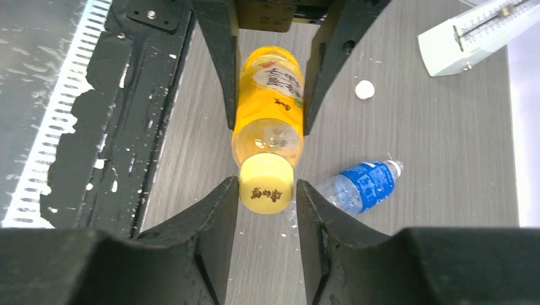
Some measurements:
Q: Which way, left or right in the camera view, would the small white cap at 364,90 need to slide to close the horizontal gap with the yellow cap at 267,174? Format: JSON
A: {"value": "left"}
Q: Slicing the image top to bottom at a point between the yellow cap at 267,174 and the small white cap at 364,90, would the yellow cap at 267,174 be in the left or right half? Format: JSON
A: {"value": "left"}
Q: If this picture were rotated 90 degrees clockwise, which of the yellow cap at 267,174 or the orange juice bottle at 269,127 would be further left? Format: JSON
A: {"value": "the yellow cap"}
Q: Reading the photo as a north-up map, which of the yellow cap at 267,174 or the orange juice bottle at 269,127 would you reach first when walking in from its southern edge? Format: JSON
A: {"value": "the yellow cap"}
